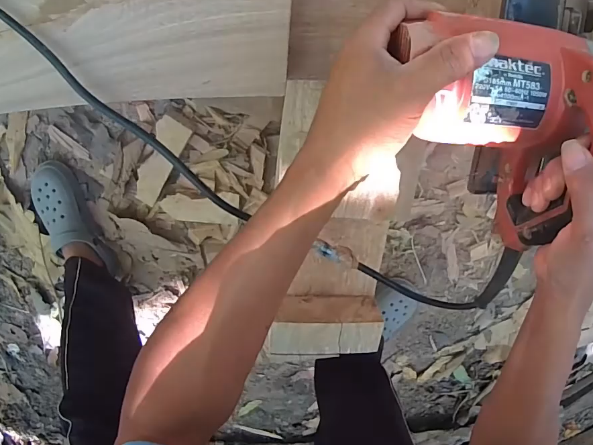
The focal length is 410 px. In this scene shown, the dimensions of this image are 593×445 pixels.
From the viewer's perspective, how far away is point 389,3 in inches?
9.23

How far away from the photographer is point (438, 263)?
0.864m

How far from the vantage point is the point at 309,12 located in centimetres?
34.4

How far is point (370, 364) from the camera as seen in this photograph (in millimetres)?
769

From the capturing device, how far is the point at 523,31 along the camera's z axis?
0.727 feet

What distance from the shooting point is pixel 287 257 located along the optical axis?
9.95 inches

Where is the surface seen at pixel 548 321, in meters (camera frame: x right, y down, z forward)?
(0.181, 0.078, 0.257)

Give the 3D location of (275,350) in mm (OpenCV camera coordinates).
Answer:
(-38, 194, 609)

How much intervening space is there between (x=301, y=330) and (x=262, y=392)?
0.520 meters

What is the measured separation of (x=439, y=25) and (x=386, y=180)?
28.2cm

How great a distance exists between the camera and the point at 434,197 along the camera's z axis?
0.792m

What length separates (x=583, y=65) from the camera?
202mm

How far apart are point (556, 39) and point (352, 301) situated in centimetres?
50.2

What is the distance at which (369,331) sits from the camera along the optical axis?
612 millimetres

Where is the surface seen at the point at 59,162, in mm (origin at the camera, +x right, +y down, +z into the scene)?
(-485, -105, 722)
